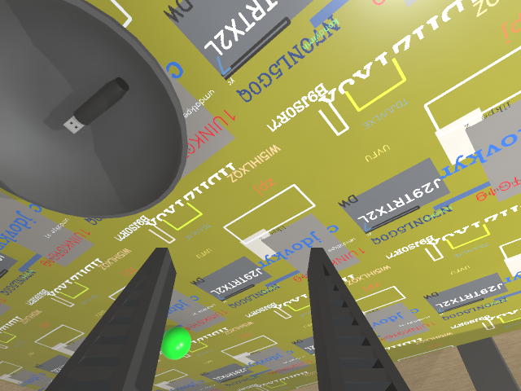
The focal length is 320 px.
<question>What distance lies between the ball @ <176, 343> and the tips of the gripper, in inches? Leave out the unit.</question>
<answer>12.2</answer>
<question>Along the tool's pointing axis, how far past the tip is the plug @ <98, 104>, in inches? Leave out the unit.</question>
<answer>4.1</answer>
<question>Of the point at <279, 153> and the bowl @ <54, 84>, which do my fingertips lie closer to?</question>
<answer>point at <279, 153></answer>
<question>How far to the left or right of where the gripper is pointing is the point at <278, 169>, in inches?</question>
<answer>right by 0.8</answer>
